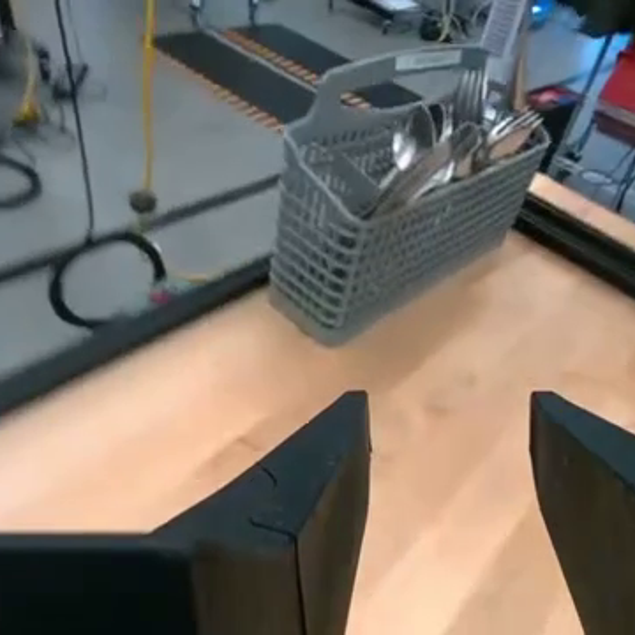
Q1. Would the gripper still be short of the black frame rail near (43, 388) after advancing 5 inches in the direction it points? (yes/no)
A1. yes

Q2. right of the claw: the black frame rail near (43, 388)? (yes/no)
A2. no

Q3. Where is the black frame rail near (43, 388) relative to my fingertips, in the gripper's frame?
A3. left: 10.0 inches, down: 4.7 inches, forward: 9.9 inches

